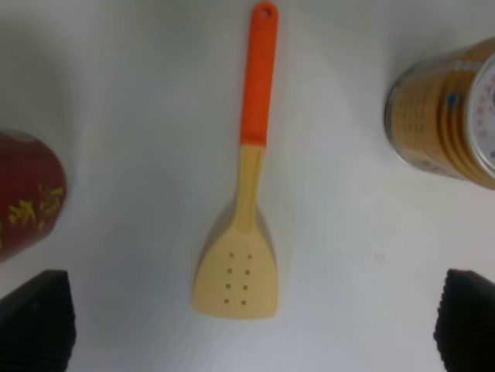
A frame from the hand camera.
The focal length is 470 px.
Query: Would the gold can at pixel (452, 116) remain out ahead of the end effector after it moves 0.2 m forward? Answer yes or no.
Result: No
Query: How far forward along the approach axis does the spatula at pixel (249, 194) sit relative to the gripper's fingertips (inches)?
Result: Around 4.9 in forward.
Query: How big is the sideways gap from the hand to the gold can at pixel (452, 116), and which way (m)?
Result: Roughly 0.076 m to the right for the gold can at pixel (452, 116).
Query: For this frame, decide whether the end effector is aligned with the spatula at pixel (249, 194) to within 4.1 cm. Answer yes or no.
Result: Yes
